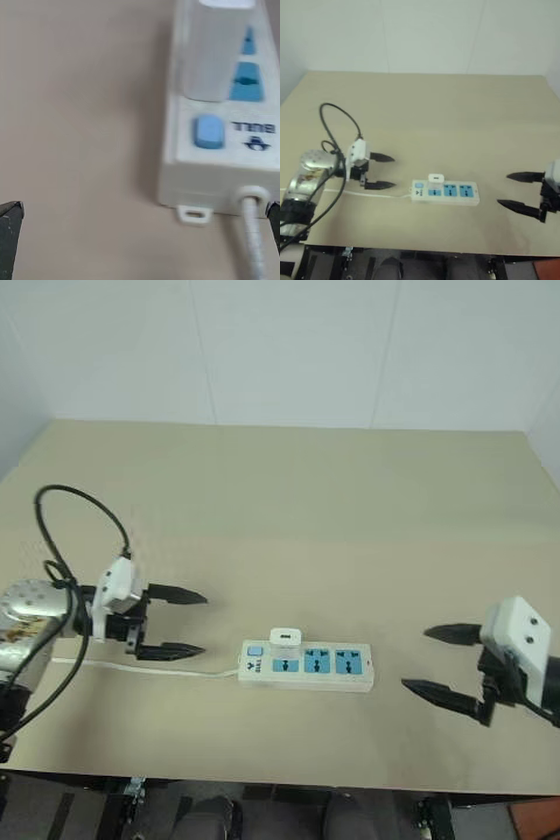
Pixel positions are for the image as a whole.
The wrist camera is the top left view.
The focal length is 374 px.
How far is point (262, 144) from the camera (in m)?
0.163
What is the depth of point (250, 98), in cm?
18.2
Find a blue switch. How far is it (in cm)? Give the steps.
Position in the image: (209, 132)
Edge pixels: (192, 131), (224, 131)
Span in pixels = 224 - 192 = 32 px
True span ≈ 1.4 cm
Distance = focal length × true span / span in pixels = 374 × 1.4 / 32 = 16.4 cm
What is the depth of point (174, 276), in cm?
16.1
